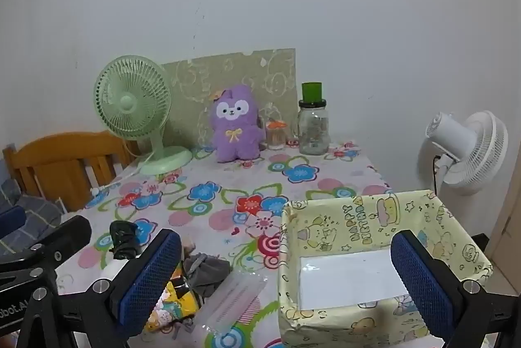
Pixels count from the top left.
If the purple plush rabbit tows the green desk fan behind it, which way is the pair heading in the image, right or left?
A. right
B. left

A

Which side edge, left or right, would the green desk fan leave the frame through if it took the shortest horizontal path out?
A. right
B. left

B

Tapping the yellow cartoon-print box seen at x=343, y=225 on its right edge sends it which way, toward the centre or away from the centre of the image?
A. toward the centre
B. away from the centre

A

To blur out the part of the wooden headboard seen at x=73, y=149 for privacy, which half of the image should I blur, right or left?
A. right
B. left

B

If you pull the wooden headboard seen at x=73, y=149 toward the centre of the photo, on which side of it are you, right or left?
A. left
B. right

B

